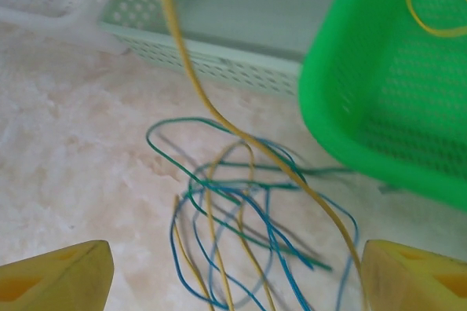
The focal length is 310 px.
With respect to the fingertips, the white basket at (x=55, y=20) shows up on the left side of the frame.
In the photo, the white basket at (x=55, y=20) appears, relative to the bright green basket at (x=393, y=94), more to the left.
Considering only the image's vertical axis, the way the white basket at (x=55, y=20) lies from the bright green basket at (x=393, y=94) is up.
